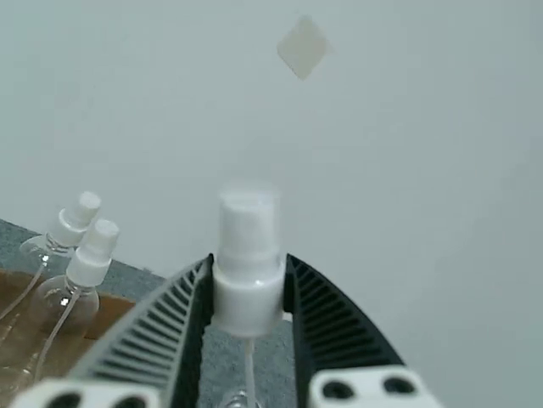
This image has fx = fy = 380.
How much distance separates the camera from the point at (123, 59)?
18.4 in
Of the point at (420, 140) and the point at (245, 280), is the latter farther from the camera? (Y/N)
N
quick q: the point at (178, 227) farther from cam than the point at (163, 90)? (Y/N)
Y
In terms of distance to the camera, which is greater: the point at (499, 274) or the point at (128, 86)?
The point at (499, 274)
